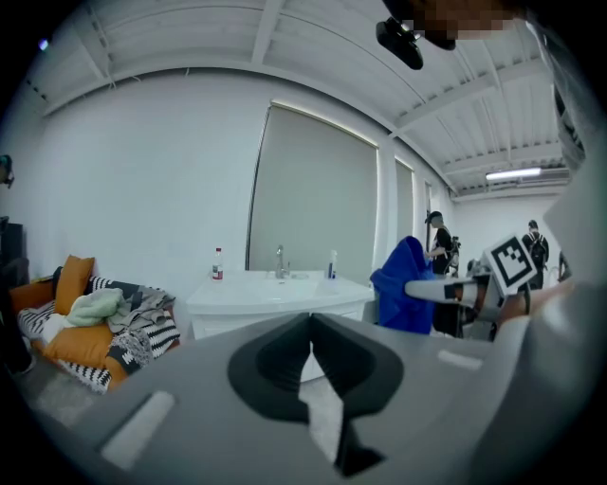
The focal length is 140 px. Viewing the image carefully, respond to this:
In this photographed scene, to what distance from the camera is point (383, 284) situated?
0.219m

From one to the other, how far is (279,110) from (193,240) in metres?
1.535

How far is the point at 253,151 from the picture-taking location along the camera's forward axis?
1.043m

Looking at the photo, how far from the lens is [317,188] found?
1.395 meters

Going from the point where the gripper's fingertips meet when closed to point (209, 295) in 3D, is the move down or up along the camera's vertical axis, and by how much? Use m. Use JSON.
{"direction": "down", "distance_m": 0.196}

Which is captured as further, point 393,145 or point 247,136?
point 393,145

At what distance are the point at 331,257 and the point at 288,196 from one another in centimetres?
67.5

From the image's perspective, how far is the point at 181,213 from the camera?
0.845m

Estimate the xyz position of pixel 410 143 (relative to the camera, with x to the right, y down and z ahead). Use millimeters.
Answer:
(1619, -1521, 1642)

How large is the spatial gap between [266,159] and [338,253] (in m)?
1.191

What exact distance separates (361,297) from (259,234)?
93.9cm

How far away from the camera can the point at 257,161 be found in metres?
1.114

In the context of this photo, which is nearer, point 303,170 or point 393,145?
point 303,170

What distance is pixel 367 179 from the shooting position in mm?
1678

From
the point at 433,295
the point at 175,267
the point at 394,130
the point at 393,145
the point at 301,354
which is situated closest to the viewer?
the point at 301,354

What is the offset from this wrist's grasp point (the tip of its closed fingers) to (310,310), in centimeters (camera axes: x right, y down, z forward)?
(2.1, 30.6, 59.4)

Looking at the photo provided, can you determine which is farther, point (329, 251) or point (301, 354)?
point (329, 251)

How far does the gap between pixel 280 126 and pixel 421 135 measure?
2.218 m

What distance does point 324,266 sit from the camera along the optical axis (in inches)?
57.65

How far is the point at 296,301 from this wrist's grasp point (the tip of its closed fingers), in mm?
576

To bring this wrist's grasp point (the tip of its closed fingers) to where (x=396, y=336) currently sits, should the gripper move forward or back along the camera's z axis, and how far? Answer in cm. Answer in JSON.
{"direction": "back", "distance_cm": 5.1}

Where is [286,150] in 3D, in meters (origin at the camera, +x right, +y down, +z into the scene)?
(-0.178, -0.905, 1.258)

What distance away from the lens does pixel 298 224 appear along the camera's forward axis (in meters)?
1.335

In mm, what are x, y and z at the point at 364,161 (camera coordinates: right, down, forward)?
(786, -1063, 1659)

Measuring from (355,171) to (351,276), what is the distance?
1265 millimetres

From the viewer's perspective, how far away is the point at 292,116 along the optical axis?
126.0cm

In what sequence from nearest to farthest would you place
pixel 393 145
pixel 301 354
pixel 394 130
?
pixel 301 354
pixel 394 130
pixel 393 145
